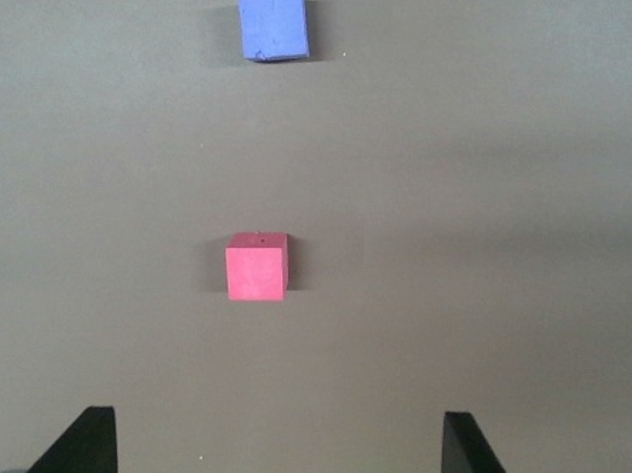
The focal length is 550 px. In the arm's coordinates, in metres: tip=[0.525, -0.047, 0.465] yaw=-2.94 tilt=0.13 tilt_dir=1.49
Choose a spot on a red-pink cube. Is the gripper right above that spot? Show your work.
Red-pink cube: pixel (256, 255)
Going straight down, the gripper lands at: (321, 198)
Error right in the picture ≈ -0.070 m
Error up in the picture ≈ -0.051 m
Picture right, in the arm's axes = (cos(yaw), sin(yaw)) = (cos(-2.94), sin(-2.94)) = (-0.980, -0.200)
Picture up, in the arm's axes = (-sin(yaw), cos(yaw)) = (0.200, -0.980)
Move = error right · picture right + error up · picture up = -0.070 · (-0.980, -0.200) + (-0.051) · (0.200, -0.980) = (0.058, 0.064) m
New position = tip + move = (0.525, -0.047) + (0.058, 0.064) = (0.583, 0.017) m
Distance to move = √(0.058² + 0.064²) = 0.086 m
Lined up (within 0.02 m)? 0.086 ≥ 0.02, so no
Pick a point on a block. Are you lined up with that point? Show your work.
Block: pixel (274, 27)
Going straight down, the gripper lands at: (321, 198)
Error right in the picture ≈ -0.039 m
Error up in the picture ≈ 0.176 m
Picture right, in the arm's axes = (cos(yaw), sin(yaw)) = (cos(-2.94), sin(-2.94)) = (-0.980, -0.200)
Picture up, in the arm's axes = (-sin(yaw), cos(yaw)) = (0.200, -0.980)
Move = error right · picture right + error up · picture up = -0.039 · (-0.980, -0.200) + 0.176 · (0.200, -0.980) = (0.073, -0.165) m
New position = tip + move = (0.525, -0.047) + (0.073, -0.165) = (0.598, -0.212) m
Distance to move = √(0.073² + (-0.165)²) = 0.180 m
Lined up (within 0.02 m)? 0.180 ≥ 0.02, so no
